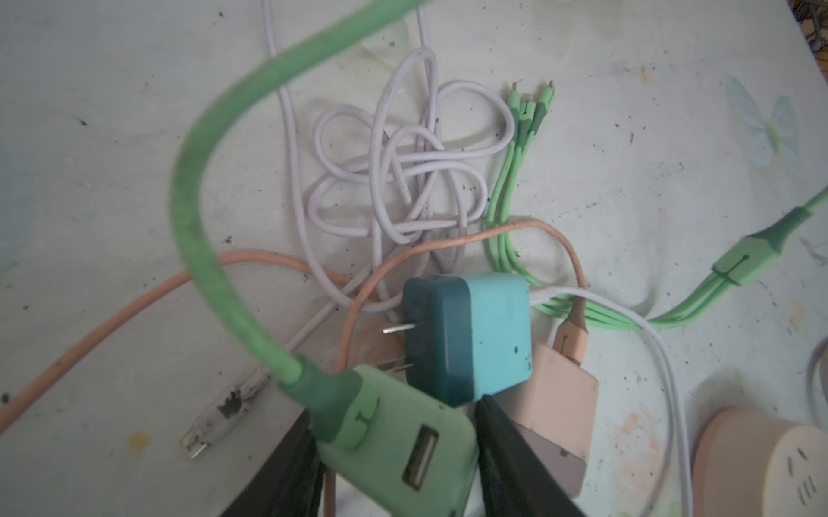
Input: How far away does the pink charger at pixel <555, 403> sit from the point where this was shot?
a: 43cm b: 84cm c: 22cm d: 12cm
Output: d
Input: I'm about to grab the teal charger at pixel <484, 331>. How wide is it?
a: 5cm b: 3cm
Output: a
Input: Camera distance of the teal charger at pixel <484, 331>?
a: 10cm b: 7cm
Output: a
